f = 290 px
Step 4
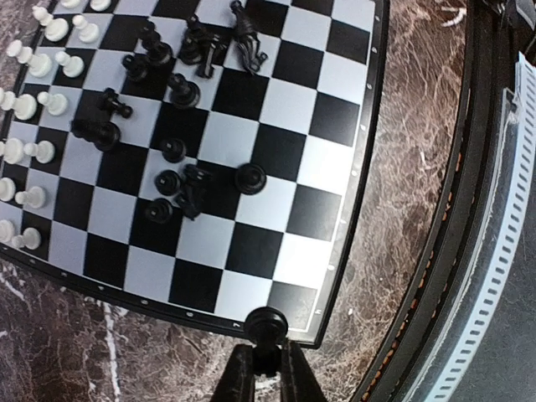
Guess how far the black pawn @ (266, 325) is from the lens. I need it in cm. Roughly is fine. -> 10
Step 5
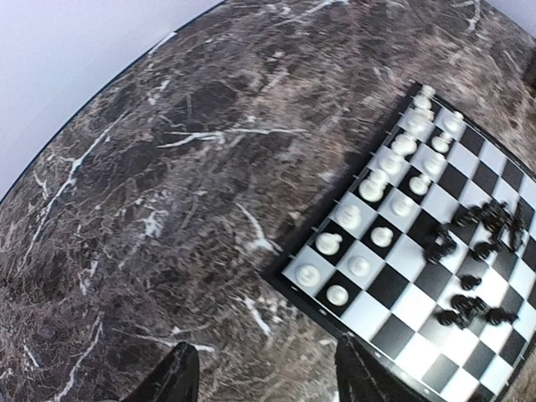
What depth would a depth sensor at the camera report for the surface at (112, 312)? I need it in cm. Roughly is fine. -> 27
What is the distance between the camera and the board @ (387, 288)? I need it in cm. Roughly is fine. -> 22
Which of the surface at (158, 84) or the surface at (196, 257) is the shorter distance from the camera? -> surface at (196, 257)
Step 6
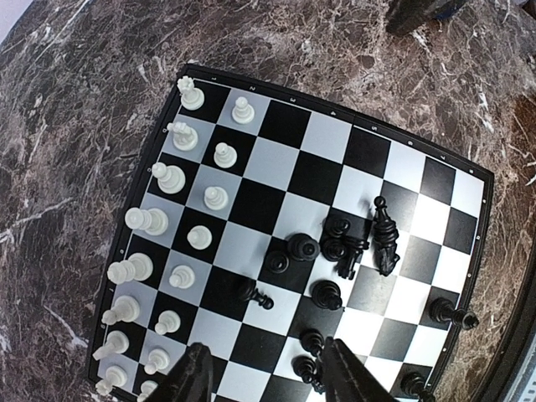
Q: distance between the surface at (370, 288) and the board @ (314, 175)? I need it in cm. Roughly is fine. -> 9
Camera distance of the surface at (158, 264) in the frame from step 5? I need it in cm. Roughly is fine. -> 28
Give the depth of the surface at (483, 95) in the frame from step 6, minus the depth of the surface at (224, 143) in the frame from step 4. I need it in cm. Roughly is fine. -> 5
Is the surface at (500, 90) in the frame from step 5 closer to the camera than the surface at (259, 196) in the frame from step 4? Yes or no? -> no
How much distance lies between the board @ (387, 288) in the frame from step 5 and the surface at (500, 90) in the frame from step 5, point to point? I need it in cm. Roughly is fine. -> 33
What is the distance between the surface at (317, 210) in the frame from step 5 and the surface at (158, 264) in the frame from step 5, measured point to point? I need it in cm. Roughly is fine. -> 17
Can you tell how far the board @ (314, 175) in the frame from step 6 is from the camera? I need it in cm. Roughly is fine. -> 20
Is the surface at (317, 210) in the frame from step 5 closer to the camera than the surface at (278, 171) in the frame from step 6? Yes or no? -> no
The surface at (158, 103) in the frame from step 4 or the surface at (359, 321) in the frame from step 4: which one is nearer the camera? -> surface at (158, 103) in the frame from step 4
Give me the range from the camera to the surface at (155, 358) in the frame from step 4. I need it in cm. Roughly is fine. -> 19
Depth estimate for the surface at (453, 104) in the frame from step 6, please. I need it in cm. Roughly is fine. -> 22
